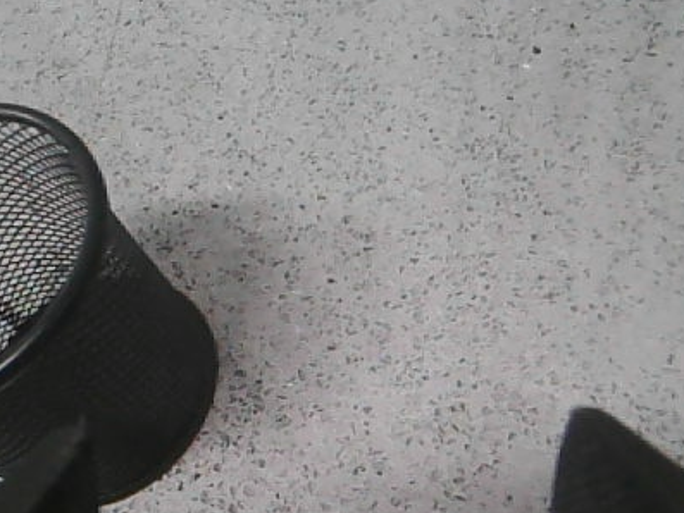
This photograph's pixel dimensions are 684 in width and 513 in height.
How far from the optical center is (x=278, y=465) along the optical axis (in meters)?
0.263

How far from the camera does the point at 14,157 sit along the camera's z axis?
0.240 meters

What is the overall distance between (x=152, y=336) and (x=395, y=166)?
0.117 m

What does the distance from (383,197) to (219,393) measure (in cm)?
9.1

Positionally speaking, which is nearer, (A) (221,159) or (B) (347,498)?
(B) (347,498)

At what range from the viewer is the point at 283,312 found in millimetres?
290

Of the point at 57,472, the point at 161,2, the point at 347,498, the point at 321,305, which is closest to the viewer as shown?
the point at 57,472

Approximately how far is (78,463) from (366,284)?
19.2 centimetres

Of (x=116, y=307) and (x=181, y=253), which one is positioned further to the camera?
(x=181, y=253)

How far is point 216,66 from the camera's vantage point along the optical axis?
356 mm

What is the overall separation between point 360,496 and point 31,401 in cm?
10.1

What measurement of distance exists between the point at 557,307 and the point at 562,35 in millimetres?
117

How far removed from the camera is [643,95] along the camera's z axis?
305mm

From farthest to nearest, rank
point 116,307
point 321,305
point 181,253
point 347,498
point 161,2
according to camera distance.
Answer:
point 161,2
point 181,253
point 321,305
point 347,498
point 116,307

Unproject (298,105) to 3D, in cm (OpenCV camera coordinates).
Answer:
(-1.7, -6.0, 33.6)

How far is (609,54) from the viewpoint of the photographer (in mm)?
318

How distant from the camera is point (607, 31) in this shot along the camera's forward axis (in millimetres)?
323

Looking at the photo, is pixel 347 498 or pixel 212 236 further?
pixel 212 236

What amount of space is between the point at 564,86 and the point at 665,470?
24.1 cm

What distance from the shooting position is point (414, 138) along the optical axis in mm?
316

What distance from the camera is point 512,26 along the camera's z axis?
1.097 ft

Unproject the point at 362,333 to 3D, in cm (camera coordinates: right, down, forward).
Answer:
(0.7, 2.5, 28.0)

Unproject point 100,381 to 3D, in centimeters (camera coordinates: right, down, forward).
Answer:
(-6.3, 3.3, 22.0)
